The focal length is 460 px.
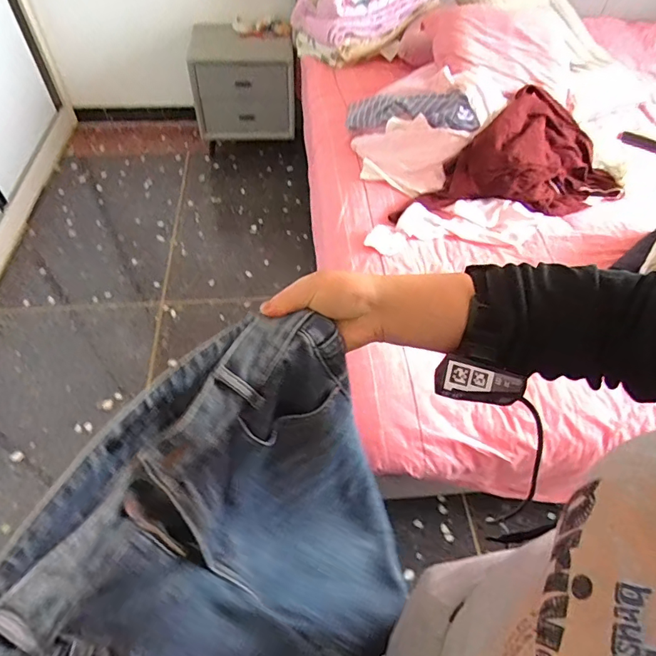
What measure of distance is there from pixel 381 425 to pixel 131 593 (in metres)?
0.540

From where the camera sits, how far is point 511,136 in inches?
45.77

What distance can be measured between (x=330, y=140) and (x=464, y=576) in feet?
4.192

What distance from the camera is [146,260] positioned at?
1754 mm

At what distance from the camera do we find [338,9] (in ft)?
4.987

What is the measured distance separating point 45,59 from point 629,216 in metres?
2.257

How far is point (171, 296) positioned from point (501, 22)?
1.354 metres

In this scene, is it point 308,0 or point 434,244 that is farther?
point 308,0

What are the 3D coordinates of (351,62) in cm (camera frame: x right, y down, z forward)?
(7.9, -89.4, 156.2)

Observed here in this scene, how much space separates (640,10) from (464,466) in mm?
2265

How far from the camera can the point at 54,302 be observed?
1.605m

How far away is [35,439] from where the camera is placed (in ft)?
4.318

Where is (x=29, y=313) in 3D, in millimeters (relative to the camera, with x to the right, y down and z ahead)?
(-1012, -48, 1574)

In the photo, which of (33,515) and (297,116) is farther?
(297,116)

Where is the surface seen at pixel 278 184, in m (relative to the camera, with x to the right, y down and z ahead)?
(-0.214, -0.625, 2.018)

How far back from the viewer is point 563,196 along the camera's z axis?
3.955 ft

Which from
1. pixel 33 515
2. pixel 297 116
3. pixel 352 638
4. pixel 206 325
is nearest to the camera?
pixel 33 515

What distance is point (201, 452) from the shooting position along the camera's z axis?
39.2 cm

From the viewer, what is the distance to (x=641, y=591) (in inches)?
7.27

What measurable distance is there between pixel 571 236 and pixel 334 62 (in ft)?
3.294

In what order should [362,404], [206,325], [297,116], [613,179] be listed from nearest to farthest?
[362,404] → [613,179] → [206,325] → [297,116]

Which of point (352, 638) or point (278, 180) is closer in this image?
point (352, 638)

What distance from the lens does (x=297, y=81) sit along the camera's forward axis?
1833mm
